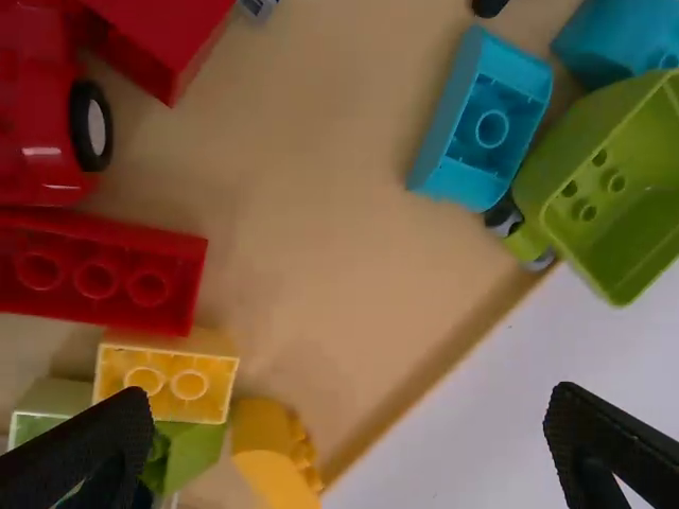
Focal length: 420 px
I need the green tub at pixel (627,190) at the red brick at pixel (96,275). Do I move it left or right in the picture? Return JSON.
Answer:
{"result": "left"}
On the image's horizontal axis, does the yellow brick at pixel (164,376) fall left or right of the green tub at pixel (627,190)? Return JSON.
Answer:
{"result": "left"}
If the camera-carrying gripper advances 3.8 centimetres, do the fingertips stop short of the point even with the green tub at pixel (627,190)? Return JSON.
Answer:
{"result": true}
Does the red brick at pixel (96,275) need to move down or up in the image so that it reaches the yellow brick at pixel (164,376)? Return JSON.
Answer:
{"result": "down"}
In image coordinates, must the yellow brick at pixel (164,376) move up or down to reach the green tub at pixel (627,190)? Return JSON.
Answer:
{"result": "up"}
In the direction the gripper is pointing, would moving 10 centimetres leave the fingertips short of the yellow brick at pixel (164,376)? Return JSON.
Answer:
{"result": false}
